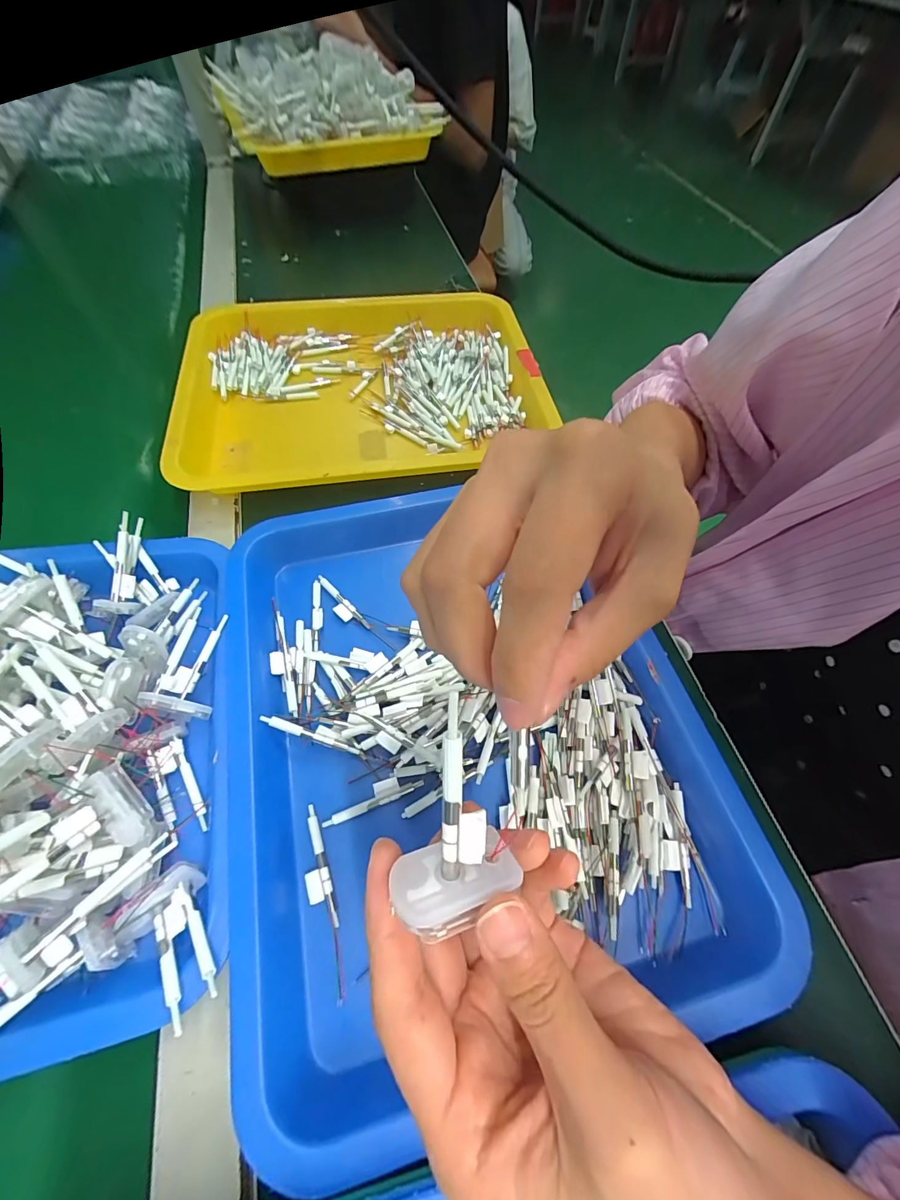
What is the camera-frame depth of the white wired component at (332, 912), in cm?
22.3
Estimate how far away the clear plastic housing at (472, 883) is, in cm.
12.5
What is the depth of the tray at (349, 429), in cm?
41.9
